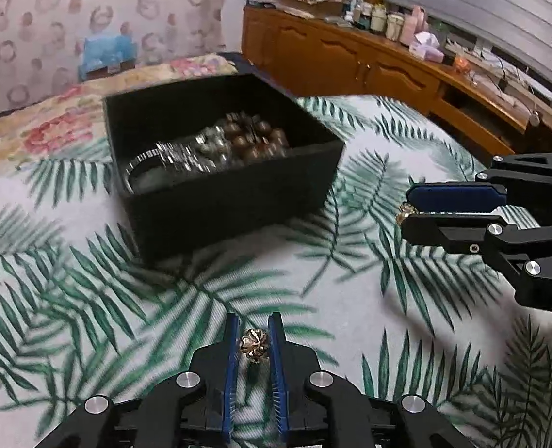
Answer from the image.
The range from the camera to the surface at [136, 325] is 13 cm.
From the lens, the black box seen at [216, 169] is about 13 cm away.
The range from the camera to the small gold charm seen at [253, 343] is 12 cm.
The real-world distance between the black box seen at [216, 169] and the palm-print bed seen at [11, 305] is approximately 15 cm.
